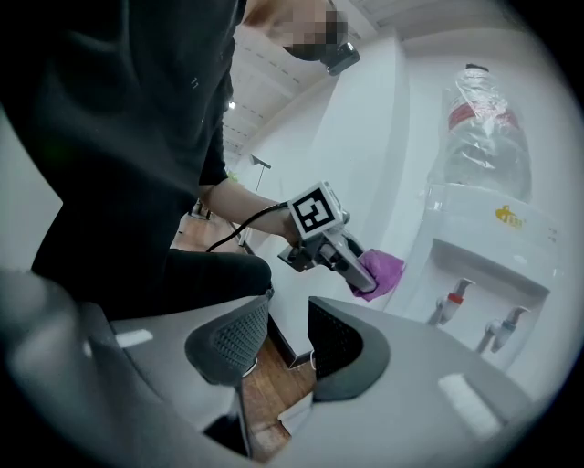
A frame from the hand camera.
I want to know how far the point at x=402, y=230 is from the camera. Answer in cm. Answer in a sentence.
The picture puts the point at x=402, y=230 at a depth of 54.1cm.
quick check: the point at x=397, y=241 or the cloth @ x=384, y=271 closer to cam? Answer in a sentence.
Depth-wise, of the point at x=397, y=241 and the cloth @ x=384, y=271, the nearer is the cloth @ x=384, y=271.
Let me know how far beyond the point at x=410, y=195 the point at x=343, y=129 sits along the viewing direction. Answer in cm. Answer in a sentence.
The depth of the point at x=343, y=129 exceeds that of the point at x=410, y=195 by 11.8cm.
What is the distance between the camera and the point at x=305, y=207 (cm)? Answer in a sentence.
The point at x=305, y=207 has a depth from the camera of 20.9cm.
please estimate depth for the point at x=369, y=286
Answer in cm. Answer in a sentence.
From the lens, the point at x=369, y=286 is about 20.1cm away.
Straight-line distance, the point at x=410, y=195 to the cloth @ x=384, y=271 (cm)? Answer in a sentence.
The direct distance between the point at x=410, y=195 and the cloth @ x=384, y=271 works out to 58.9cm.
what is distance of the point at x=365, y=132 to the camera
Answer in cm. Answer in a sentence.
Seen from the camera, the point at x=365, y=132 lies at a depth of 52.8cm.
